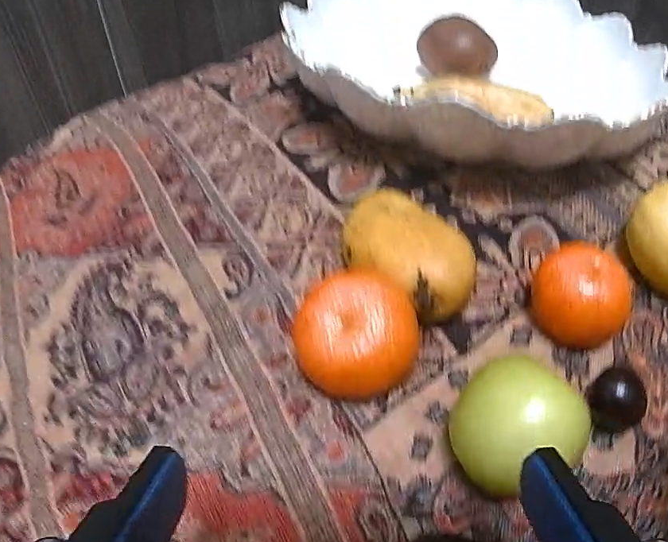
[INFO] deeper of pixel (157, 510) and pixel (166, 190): Pixel (166, 190)
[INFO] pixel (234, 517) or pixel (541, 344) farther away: Pixel (541, 344)
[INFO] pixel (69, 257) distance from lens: 25cm
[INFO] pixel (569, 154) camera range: 24cm
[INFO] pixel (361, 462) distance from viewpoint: 17cm
